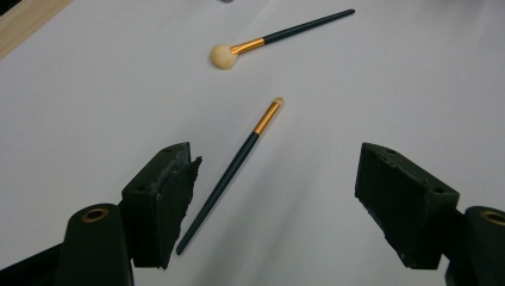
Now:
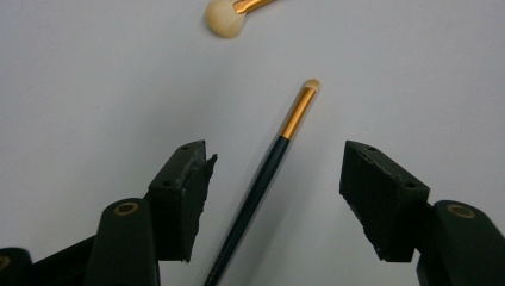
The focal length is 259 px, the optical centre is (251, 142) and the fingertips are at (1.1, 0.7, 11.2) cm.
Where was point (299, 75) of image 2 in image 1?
[271, 94]
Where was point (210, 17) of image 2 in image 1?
[213, 55]
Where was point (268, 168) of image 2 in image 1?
[235, 162]
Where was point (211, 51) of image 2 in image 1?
[211, 78]
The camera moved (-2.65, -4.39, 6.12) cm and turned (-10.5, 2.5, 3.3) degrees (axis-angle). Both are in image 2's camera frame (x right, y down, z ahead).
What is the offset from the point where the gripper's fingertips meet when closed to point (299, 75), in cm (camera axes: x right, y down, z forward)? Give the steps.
Same point in image 1: (271, 94)
Lens distortion: small
Corrected for the turn = (271, 94) rotated by (10.5, -2.5, -3.3) degrees = (256, 42)
Shift in x = 256 − 299 = -43 px
Pixels from centre = 256 − 251 = 5 px
Depth = (focal length × move right − pixels from centre × move ahead) / shift = (259 × (-2.65) − 5 × 6.12) / (-43) = (-686.35 − 30.6) / (-43) = -716.95 / (-43) = 16.7 cm
Right of the camera = (x − centre x) × depth / focal length = (299 − 251) × 16.7 / 259 = 3.1 cm
Down from the camera = (y − centre y) × depth / focal length = (75 − 142) × 16.7 / 259 = -4.3 cm
From the fingertips = (right, down, depth) − fingertips = (3.1, -4.3, 16.7) − (1.1, 0.7, 11.2) = (2.0, -5.0, 5.5) cm
Would the fingertips close on that exact spot? no
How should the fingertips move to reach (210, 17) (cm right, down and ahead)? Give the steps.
Same point in image 1: (213, 55)
Lens distortion: small
Corrected for the turn = (213, 55) rotated by (10.5, -2.5, -3.3) degrees = (191, 0)
Shift in x = 191 − 210 = -19 px
Pixels from centre = 191 − 251 = -60 px
Depth = (focal length × move right − pixels from centre × move ahead) / shift = (259 × (-2.65) − (-60) × 6.12) / (-19) = (-686.35 − (-367.2)) / (-19) = -319.15 / (-19) = 16.8 cm
Right of the camera = (x − centre x) × depth / focal length = (210 − 251) × 16.8 / 259 = -2.7 cm
Down from the camera = (y − centre y) × depth / focal length = (17 − 142) × 16.8 / 259 = -8.1 cm
From the fingertips = (right, down, depth) − fingertips = (-2.7, -8.1, 16.8) − (1.1, 0.7, 11.2) = (-3.8, -8.8, 5.6) cm
Would the fingertips close on that exact spot? no
